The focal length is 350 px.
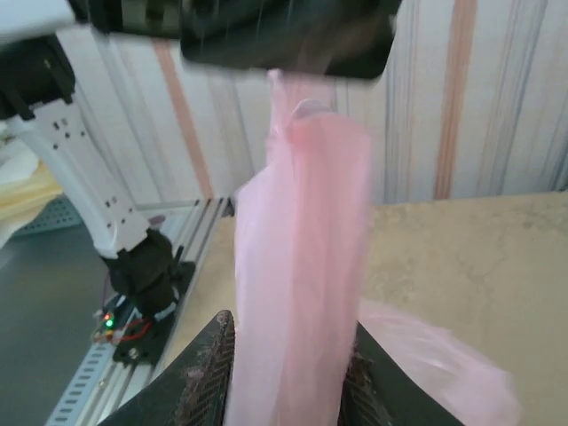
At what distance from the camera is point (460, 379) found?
1.273 ft

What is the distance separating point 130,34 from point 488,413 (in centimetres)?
45.4

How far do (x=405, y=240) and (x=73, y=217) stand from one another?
28.67 inches

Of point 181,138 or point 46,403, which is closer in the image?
point 46,403

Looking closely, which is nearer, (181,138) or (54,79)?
(54,79)

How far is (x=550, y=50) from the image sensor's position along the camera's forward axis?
1.907ft

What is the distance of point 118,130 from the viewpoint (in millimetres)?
749

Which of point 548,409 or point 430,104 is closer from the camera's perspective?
point 548,409

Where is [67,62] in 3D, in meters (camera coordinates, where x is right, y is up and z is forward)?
(-0.251, 0.174, 0.406)

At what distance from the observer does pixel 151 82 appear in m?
0.68

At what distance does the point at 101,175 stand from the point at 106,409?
0.30 metres

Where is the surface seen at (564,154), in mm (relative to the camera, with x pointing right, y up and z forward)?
(554, 110, 681)

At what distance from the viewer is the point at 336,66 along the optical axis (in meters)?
0.12

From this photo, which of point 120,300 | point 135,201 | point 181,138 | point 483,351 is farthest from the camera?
point 135,201

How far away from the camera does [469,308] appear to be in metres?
0.48

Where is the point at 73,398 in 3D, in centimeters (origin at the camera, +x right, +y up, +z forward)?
(-27.9, -25.1, 46.4)

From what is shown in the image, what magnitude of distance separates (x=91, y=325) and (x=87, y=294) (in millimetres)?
82

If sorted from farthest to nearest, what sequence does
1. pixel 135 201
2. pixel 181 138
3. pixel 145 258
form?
pixel 135 201
pixel 181 138
pixel 145 258

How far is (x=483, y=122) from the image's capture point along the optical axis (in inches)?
26.10

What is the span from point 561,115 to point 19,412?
38.82 inches

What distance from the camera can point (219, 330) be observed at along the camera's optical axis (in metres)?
0.08

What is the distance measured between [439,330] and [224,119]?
0.54 m

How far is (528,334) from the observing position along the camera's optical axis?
1.439 ft
